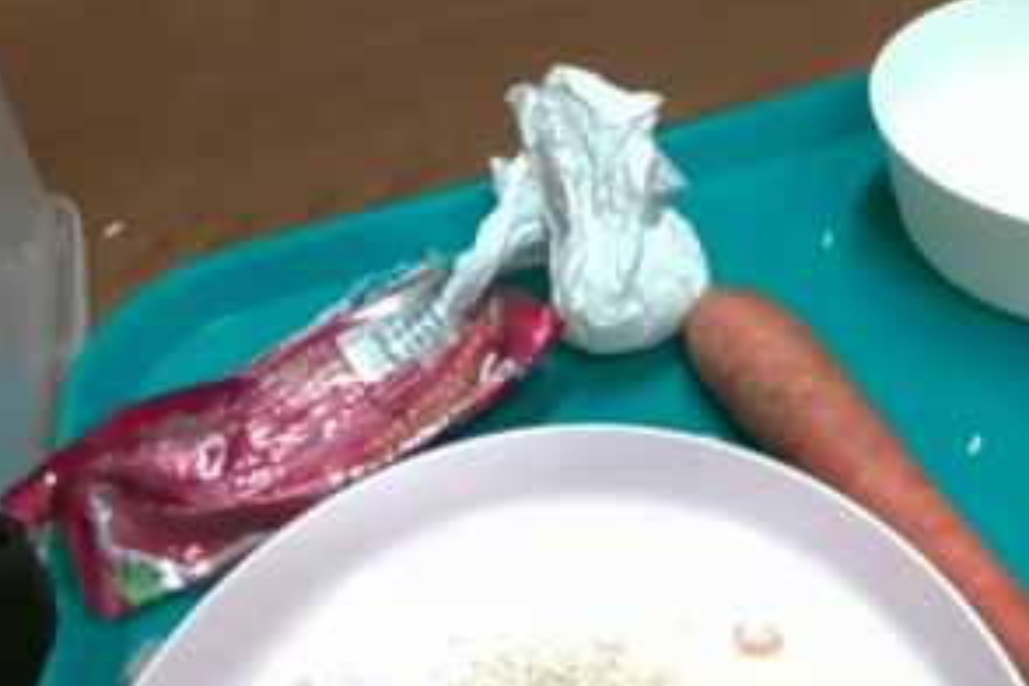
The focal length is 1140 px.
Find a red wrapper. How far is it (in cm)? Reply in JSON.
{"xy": [211, 463], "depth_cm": 27.2}
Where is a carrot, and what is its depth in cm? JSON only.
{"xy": [771, 376], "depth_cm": 27.4}
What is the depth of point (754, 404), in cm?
27.5
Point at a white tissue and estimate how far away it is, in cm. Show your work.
Location: (582, 218)
Opposite edges: (564, 332), (637, 95)
Size in pixels = √((637 − 564)² + (332 − 95)²) = 248 px
Actual size ≈ 6.6 cm
Depth = focal length × actual size ÷ size in pixels = 1140 × 6.6 ÷ 248 = 30.3 cm
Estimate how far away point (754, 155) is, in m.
0.377
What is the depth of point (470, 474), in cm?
26.6
